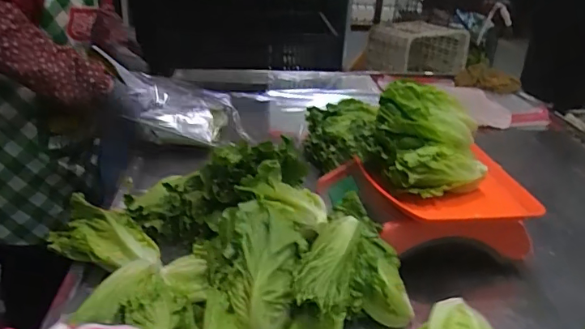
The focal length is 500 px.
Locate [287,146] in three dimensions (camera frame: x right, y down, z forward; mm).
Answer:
(-9, -30, 824)

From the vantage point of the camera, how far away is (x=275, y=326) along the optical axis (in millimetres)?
598

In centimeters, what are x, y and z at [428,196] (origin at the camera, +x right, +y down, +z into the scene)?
(19.6, 4.6, 71.5)

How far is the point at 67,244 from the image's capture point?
711 mm

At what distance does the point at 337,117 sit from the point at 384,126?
0.989ft

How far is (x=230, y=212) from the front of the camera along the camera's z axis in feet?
2.17

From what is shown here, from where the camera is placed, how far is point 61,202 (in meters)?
1.23

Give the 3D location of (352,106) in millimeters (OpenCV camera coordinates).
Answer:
(133, -129, 1105)

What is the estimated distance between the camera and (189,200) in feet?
2.55

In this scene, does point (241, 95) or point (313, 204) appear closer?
point (313, 204)

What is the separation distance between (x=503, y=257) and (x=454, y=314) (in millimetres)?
305

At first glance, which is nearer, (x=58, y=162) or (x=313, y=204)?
(x=313, y=204)

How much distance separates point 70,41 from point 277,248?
76.3 centimetres

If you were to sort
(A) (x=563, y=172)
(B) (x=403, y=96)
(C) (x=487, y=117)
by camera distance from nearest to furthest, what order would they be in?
(B) (x=403, y=96), (A) (x=563, y=172), (C) (x=487, y=117)

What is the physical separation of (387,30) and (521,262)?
189.9cm

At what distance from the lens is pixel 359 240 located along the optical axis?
0.64 metres

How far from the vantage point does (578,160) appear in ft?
3.95

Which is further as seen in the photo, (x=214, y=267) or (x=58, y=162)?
(x=58, y=162)

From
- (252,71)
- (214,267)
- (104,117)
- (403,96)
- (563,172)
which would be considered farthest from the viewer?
(252,71)

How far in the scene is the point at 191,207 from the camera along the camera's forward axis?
0.78m

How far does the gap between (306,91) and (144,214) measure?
2.368ft

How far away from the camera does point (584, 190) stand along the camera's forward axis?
1.11 metres

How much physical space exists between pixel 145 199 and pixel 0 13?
0.45 metres
